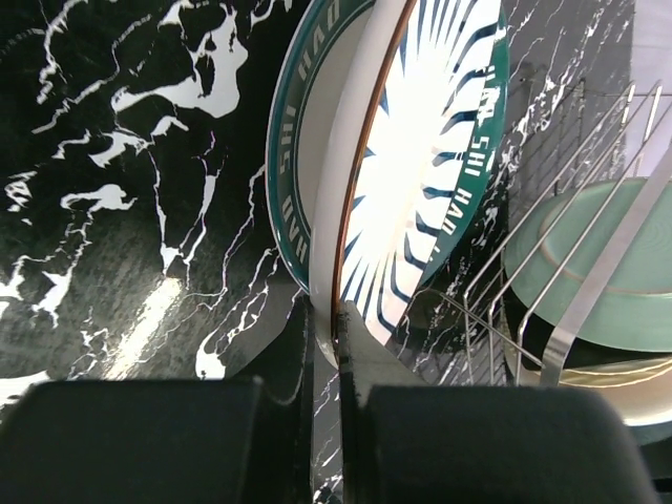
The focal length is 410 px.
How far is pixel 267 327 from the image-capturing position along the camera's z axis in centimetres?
22.9

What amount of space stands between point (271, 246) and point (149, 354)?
76 mm

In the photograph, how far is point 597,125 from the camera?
20.64 inches

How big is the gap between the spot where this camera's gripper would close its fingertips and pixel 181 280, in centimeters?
7.5

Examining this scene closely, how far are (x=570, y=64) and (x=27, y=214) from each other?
45.6 cm

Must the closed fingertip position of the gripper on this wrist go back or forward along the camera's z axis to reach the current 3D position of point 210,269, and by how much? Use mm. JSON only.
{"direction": "forward", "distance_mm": 40}

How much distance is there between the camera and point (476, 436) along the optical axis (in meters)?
0.034

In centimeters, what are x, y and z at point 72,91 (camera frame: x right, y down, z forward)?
(-8.4, -5.2, 12.9)

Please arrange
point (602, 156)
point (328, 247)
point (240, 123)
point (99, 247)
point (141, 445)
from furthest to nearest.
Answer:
point (602, 156)
point (240, 123)
point (99, 247)
point (328, 247)
point (141, 445)

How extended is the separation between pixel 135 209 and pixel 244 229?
51 millimetres

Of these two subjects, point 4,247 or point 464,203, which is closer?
point 4,247

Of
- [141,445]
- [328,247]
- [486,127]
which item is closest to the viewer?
[141,445]

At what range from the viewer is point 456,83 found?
0.666 ft

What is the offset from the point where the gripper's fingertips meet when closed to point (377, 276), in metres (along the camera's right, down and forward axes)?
(0.022, -0.009, 0.060)

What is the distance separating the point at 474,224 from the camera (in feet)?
1.212

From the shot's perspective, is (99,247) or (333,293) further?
(99,247)

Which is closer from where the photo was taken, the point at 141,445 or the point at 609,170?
the point at 141,445

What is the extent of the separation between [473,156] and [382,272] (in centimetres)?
12.7

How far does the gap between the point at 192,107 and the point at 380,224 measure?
0.315 feet

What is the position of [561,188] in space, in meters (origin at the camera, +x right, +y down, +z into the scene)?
(0.282, -0.085, 0.513)

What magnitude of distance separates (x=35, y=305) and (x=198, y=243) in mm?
63

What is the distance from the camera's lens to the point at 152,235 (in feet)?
0.538

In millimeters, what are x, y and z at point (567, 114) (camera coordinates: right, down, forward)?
(248, -152, 437)

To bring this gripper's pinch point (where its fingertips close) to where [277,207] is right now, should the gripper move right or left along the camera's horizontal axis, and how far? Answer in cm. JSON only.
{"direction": "left", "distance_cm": 2.3}

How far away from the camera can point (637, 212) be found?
0.326 metres

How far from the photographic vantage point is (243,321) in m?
0.215

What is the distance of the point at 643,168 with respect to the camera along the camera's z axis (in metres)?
0.697
